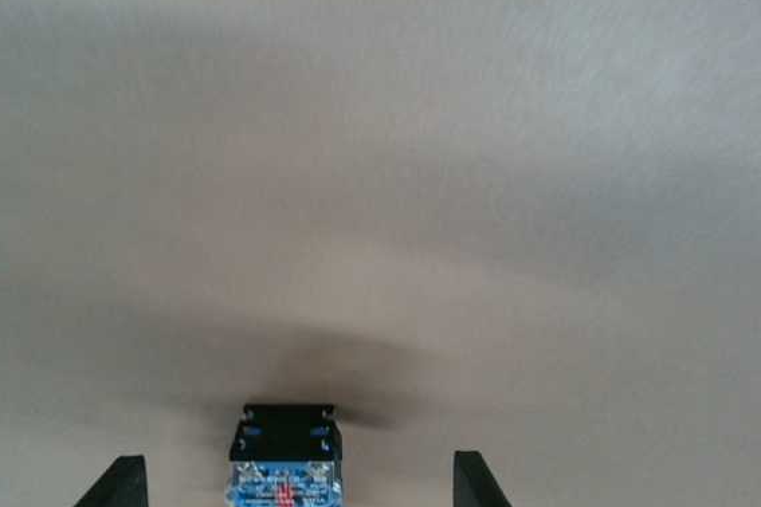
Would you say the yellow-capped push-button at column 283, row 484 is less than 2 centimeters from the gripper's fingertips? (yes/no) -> Yes.
